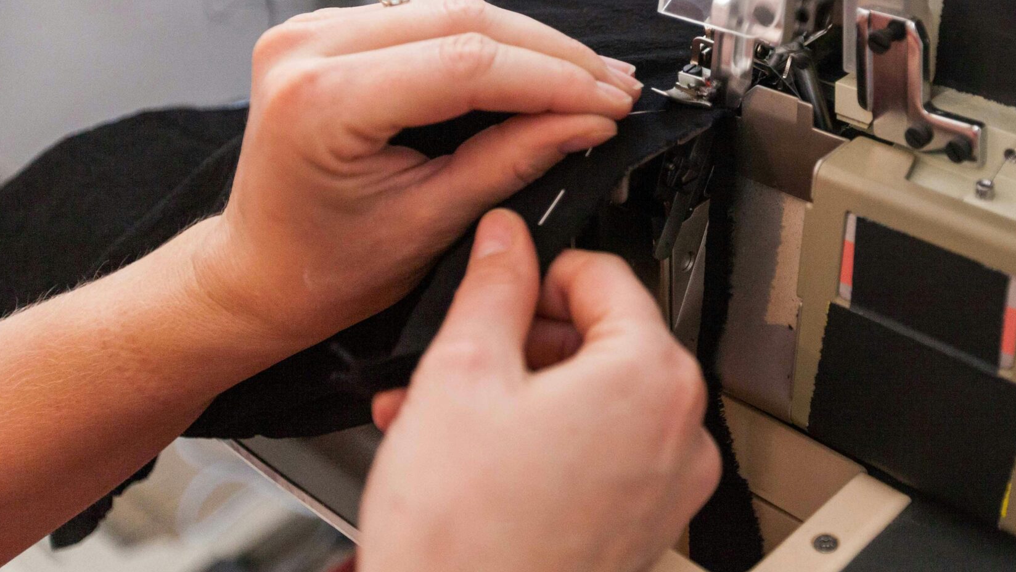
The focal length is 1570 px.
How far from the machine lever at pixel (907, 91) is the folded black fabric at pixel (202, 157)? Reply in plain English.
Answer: The distance of the folded black fabric at pixel (202, 157) from the machine lever at pixel (907, 91) is about 299 millimetres.
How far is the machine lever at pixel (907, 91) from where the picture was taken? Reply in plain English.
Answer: In camera coordinates, the machine lever at pixel (907, 91) has a depth of 446 millimetres.
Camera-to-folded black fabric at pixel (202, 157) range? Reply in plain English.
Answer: In this image, the depth of the folded black fabric at pixel (202, 157) is roughly 606 millimetres.
